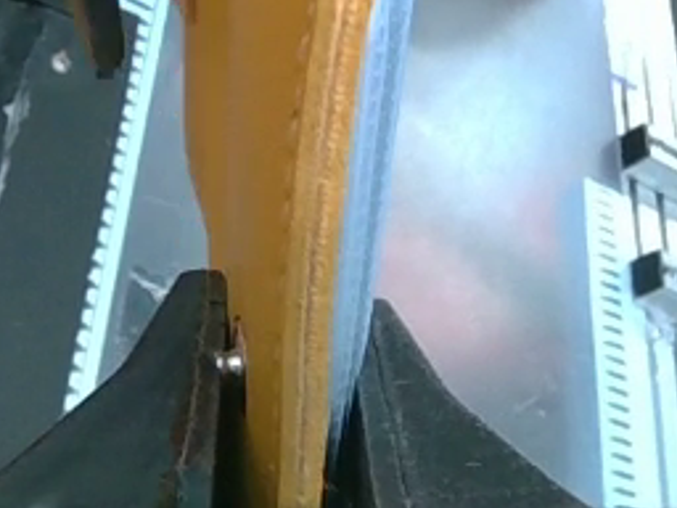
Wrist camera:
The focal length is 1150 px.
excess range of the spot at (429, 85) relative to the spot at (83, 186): 196 millimetres.
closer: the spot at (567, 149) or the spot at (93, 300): The spot at (93, 300).
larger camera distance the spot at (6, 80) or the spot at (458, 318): The spot at (458, 318).
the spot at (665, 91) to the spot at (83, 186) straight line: 557 millimetres.
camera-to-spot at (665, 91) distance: 940 millimetres.
